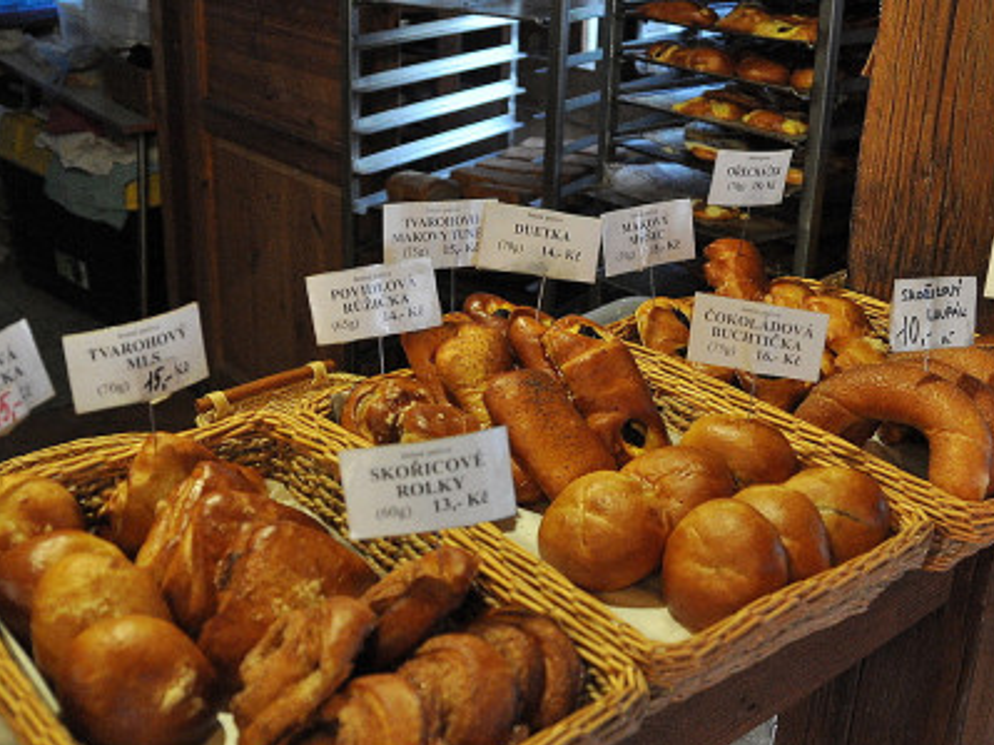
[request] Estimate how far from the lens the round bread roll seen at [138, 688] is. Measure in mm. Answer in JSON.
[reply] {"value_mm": 1175}
